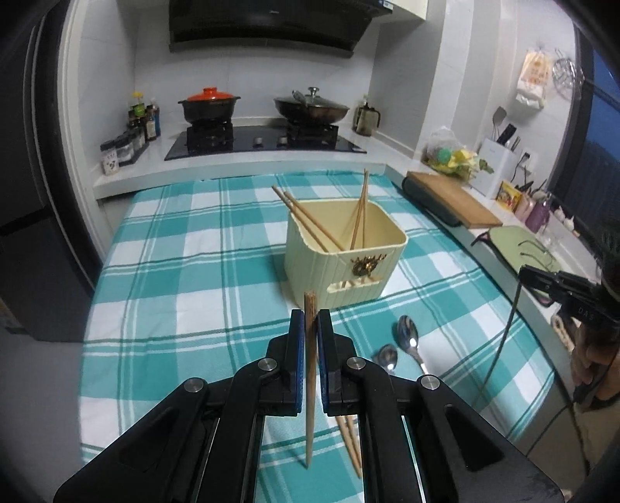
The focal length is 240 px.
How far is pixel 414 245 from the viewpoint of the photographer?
1.766ft

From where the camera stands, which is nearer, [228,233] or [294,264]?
[294,264]

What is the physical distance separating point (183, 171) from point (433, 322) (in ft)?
2.396

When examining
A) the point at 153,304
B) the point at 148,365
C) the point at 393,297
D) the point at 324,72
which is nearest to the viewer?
the point at 148,365

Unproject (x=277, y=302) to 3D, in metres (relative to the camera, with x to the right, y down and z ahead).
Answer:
(-0.049, 0.073, 0.374)

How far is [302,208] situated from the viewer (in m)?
0.363

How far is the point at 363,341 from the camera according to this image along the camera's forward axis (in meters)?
0.335

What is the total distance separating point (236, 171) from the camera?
667 millimetres

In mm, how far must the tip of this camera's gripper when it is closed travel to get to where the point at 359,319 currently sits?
256

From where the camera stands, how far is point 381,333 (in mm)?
350

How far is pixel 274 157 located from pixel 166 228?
15.95 inches

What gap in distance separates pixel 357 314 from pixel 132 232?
0.515 meters

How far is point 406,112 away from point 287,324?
3.541 ft

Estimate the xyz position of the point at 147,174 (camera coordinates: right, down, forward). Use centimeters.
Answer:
(-47.1, -24.1, 55.8)

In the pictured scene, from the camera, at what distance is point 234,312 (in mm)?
347

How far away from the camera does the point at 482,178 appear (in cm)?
79.3

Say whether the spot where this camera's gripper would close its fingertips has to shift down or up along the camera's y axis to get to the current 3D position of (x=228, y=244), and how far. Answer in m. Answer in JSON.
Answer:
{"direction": "up", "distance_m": 0.059}

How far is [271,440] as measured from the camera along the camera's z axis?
0.708ft

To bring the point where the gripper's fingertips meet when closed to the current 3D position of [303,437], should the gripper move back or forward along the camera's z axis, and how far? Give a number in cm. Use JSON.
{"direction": "forward", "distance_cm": 9.4}

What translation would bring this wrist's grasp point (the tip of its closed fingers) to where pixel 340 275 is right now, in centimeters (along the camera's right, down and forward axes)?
(4.3, -1.0, 18.8)

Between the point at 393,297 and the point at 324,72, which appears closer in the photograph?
the point at 393,297

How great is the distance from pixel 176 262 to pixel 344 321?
32.1cm

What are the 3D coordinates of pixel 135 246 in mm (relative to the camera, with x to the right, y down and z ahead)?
(-369, -22, 418)

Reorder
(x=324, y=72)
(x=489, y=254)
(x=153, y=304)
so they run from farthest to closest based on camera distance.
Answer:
(x=324, y=72) > (x=489, y=254) > (x=153, y=304)

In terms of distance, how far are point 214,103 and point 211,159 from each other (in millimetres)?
253

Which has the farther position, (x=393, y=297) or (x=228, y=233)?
(x=228, y=233)

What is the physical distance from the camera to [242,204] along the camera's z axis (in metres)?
0.577
